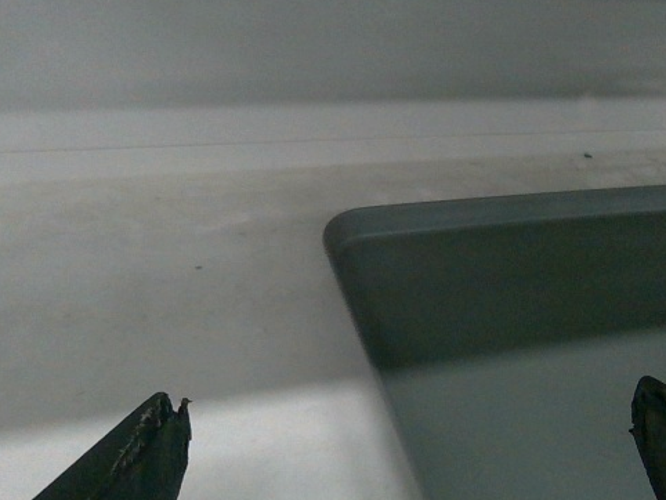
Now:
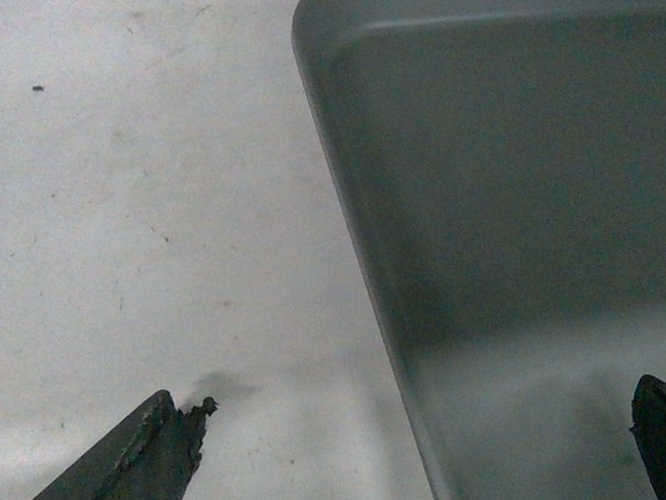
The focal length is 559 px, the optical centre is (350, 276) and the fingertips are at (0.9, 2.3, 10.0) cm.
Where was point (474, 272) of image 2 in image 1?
[412, 340]
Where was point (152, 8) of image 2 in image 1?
[249, 230]
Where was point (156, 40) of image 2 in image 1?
[253, 245]
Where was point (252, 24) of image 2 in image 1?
[300, 236]
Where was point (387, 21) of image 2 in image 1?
[368, 233]
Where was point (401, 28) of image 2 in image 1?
[375, 236]
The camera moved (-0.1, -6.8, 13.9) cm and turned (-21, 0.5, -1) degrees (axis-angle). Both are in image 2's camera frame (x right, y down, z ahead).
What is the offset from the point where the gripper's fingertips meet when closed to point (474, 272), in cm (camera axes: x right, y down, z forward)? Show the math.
In image 1: (412, 340)
Lens distortion: small
Corrected for the turn = (412, 340) rotated by (21, -0.5, 1) degrees = (409, 133)
Parallax in y = 133 - 272 = -139 px
Pixels from centre = 133 - 276 = -143 px
Depth = (focal length · move down - pixels from centre · move ahead) / parallax = (559 · (-6.8) - (-143) · 13.9) / (-139) = (-3801.2 - (-1987.7)) / (-139) = -1813.5 / (-139) = 13.0 cm
Right of the camera = (x - centre x) · depth / focal length = (474 - 350) · 13.0 / 559 = 2.9 cm
Down from the camera = (y - centre y) · depth / focal length = (272 - 276) · 13.0 / 559 = -0.1 cm
Offset = (right, down, depth) - fingertips = (2.9, -0.1, 13.0) - (0.9, 2.3, 10.0) = (2.0, -2.4, 3.0) cm
Would the fingertips close on that exact spot? no
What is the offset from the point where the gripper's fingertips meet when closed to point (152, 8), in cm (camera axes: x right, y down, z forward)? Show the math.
In image 1: (249, 230)
Lens distortion: small
Corrected for the turn = (249, 230) rotated by (21, -0.5, 1) degrees = (236, 5)
Parallax in x = 236 - 152 = 84 px
Pixels from centre = 236 - 350 = -114 px
Depth = (focal length · move right - pixels from centre · move ahead) / parallax = (559 · (-0.1) - (-114) · 13.9) / 84 = (-55.9 - (-1584.6)) / 84 = 1528.7 / 84 = 18.2 cm
Right of the camera = (x - centre x) · depth / focal length = (152 - 350) · 18.2 / 559 = -6.4 cm
Down from the camera = (y - centre y) · depth / focal length = (8 - 276) · 18.2 / 559 = -8.7 cm
Offset = (right, down, depth) - fingertips = (-6.4, -8.7, 18.2) - (0.9, 2.3, 10.0) = (-7.3, -11.0, 8.2) cm
Would the fingertips close on that exact spot? no
